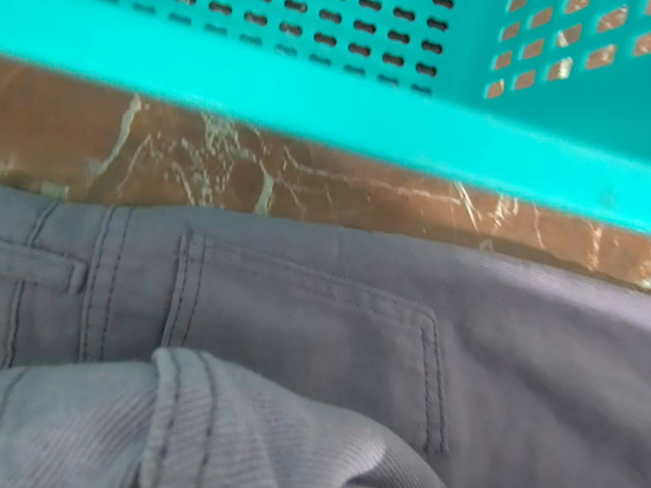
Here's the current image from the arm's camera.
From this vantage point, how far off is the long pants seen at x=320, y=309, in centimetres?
18.9 centimetres
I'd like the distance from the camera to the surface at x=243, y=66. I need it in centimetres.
7.9 centimetres
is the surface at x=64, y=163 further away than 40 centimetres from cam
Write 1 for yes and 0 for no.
0
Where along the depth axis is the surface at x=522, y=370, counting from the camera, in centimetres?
20.7 centimetres
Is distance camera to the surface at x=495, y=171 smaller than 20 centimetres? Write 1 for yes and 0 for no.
1
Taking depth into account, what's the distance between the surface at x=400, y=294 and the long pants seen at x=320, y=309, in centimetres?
3.7 centimetres
